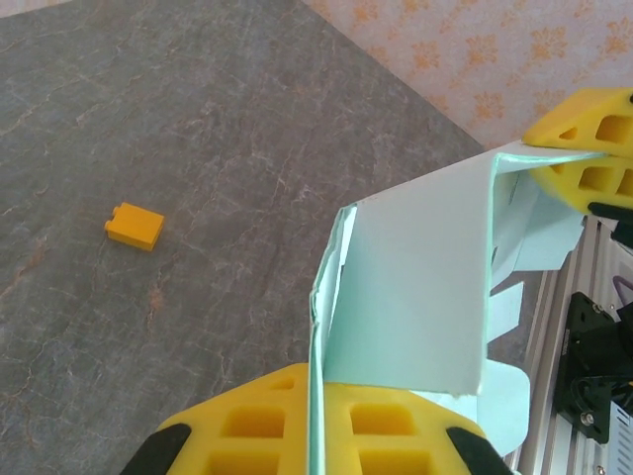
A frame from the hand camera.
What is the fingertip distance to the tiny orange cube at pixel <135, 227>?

0.298 m in a straight line.

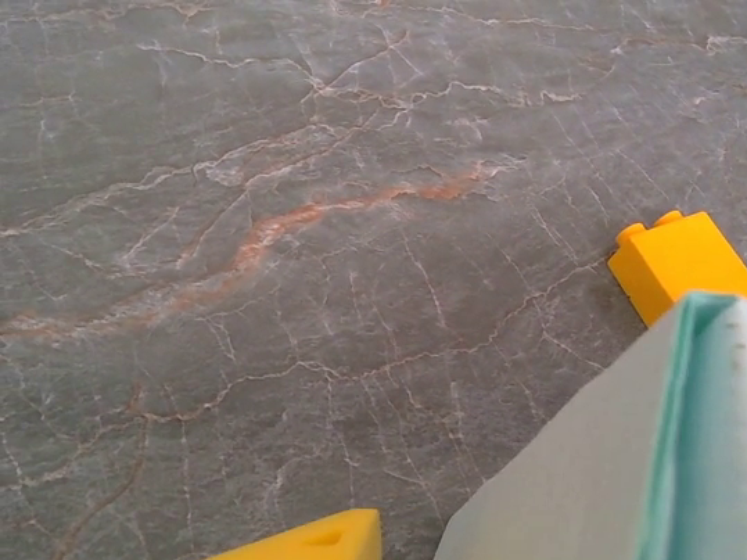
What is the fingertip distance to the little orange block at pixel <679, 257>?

0.113 m in a straight line.

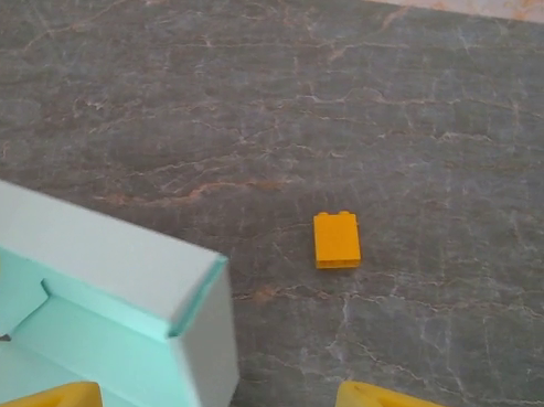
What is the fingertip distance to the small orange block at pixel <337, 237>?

0.251 m in a straight line.

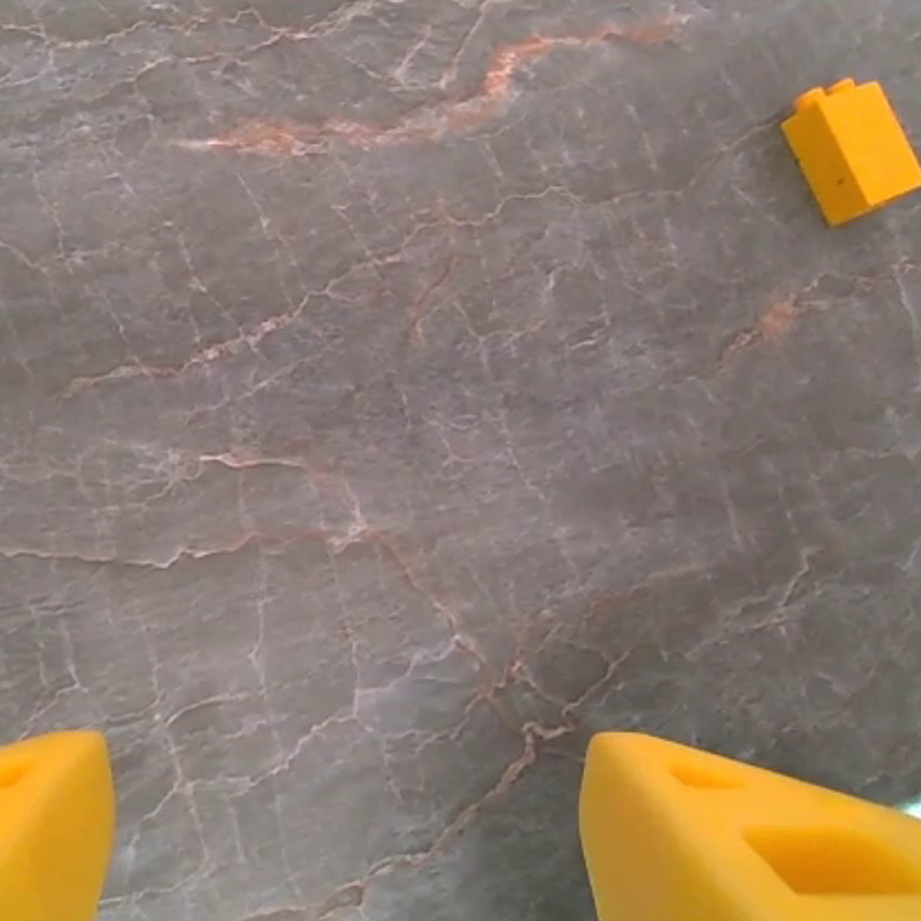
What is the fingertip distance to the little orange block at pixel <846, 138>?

0.278 m in a straight line.

